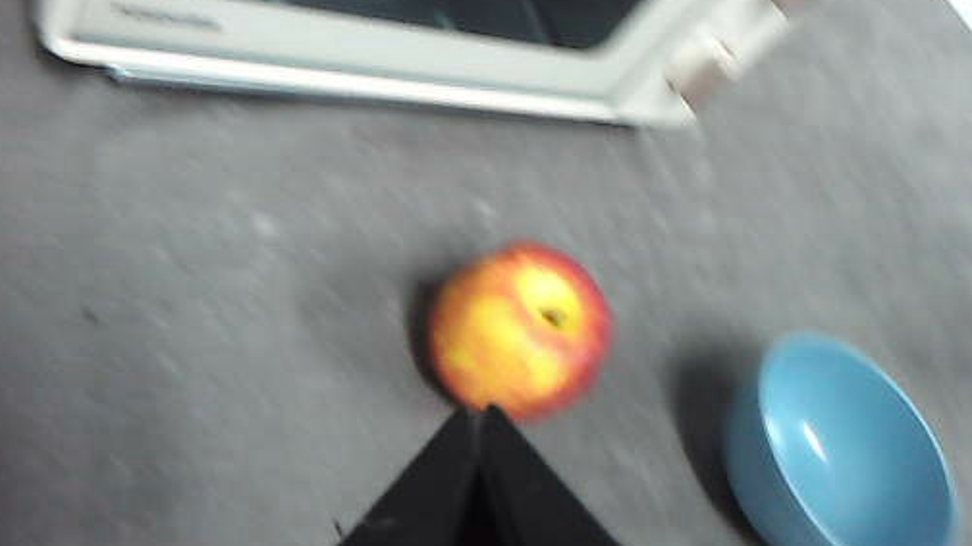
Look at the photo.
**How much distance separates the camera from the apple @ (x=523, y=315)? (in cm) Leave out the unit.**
35.7

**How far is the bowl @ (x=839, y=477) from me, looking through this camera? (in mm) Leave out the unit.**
471

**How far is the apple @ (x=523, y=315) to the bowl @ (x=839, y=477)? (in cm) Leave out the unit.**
23.1

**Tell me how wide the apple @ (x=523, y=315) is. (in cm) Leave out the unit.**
7.9

